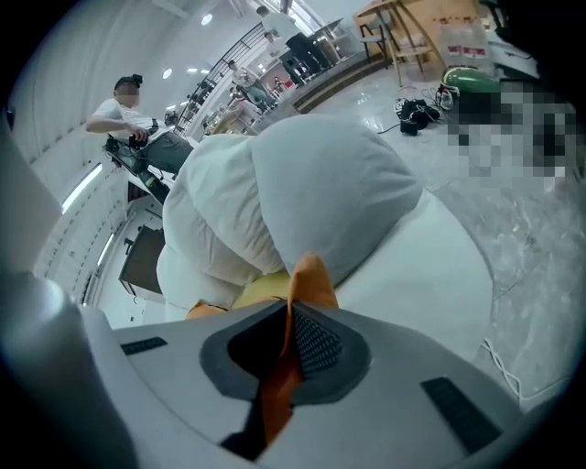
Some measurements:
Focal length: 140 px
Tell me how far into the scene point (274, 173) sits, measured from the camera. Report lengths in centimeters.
18.1 cm

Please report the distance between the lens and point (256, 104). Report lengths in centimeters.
262.9 cm

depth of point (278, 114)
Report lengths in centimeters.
208.4 cm

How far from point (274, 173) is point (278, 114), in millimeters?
2839 mm

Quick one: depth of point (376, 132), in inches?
25.7 in

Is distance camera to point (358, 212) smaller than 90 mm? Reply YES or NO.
NO

